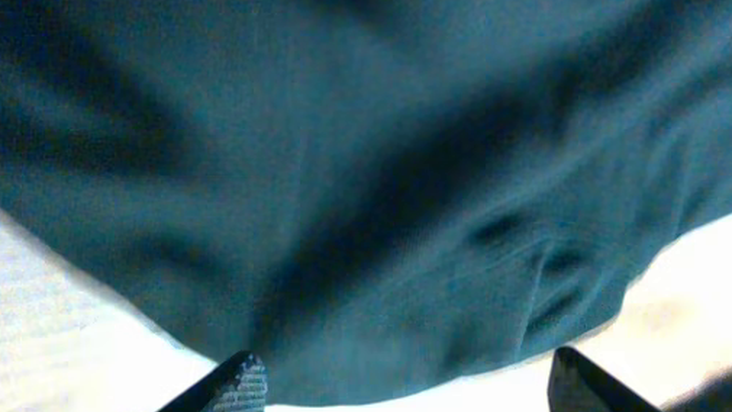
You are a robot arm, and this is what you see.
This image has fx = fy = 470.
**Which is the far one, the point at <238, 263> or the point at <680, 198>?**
That's the point at <680, 198>.

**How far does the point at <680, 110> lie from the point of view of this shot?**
I'd estimate 19.0cm.

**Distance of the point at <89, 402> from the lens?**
The camera is 16.5cm from the point at <89, 402>.

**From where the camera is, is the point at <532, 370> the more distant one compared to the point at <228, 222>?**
Yes.

